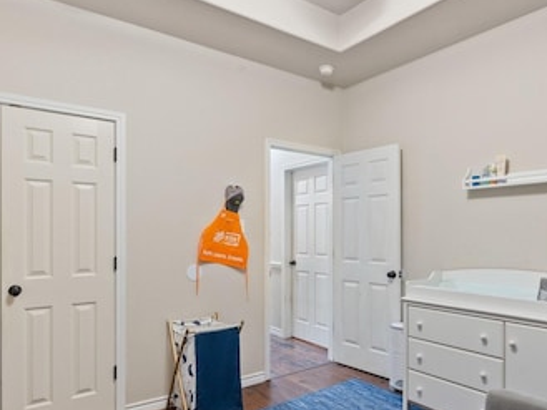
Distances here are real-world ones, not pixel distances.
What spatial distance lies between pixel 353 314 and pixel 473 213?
147 centimetres

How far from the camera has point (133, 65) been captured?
327 cm

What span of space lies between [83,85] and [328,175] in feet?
8.05

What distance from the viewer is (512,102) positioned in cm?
293

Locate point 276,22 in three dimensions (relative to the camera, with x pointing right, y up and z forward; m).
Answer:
(0.04, 1.26, 3.21)

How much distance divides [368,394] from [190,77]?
279 cm

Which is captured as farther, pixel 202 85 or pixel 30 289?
pixel 202 85

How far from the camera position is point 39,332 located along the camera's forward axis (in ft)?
9.35

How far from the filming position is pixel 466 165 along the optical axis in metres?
3.20

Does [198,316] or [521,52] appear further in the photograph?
[198,316]

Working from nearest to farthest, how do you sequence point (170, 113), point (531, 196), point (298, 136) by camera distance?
point (531, 196)
point (170, 113)
point (298, 136)

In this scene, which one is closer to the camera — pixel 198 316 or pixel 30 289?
pixel 30 289

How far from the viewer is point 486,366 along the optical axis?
8.06 ft

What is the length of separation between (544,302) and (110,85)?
3031 mm

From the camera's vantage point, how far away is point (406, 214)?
144 inches

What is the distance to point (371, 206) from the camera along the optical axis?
388 centimetres

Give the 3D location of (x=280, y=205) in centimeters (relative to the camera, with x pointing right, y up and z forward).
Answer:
(11, -2, 538)

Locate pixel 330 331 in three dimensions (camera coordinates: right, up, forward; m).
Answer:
(0.59, -1.29, 4.38)

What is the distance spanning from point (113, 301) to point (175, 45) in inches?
74.4

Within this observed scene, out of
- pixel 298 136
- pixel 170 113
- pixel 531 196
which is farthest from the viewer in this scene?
pixel 298 136

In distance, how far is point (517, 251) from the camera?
111 inches

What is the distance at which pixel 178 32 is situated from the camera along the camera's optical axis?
11.0ft

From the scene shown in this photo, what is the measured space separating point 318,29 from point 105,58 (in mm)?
1519
